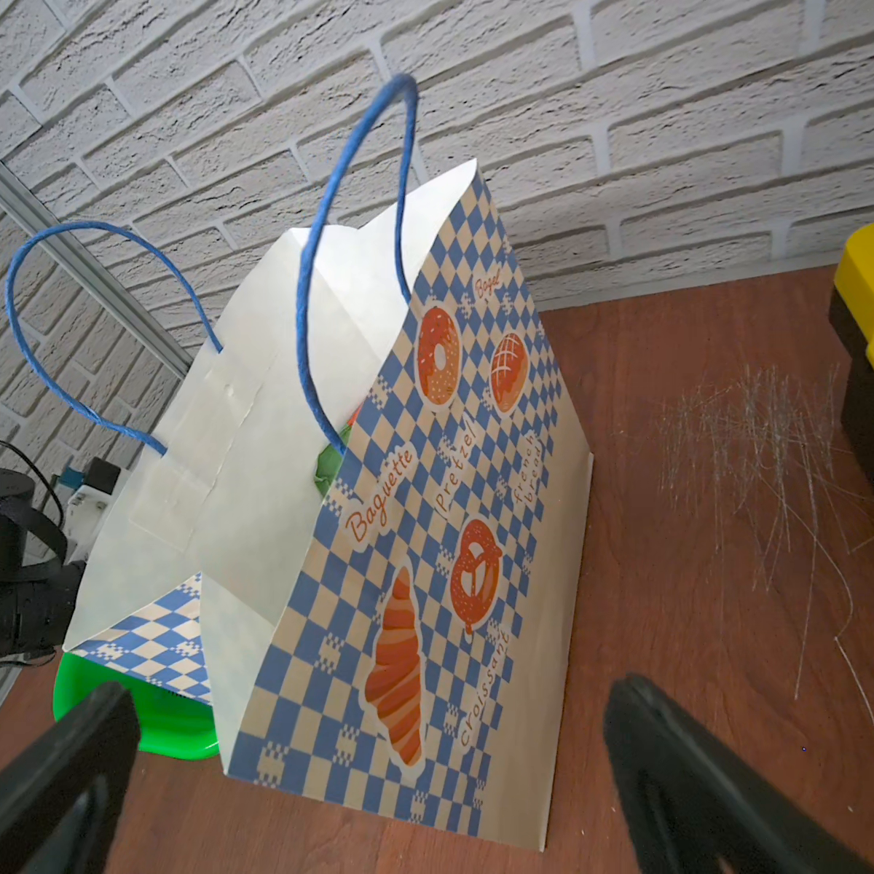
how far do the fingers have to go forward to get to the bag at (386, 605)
8.7 cm
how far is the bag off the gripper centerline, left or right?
right: 0.2 cm
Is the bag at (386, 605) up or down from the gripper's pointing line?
down
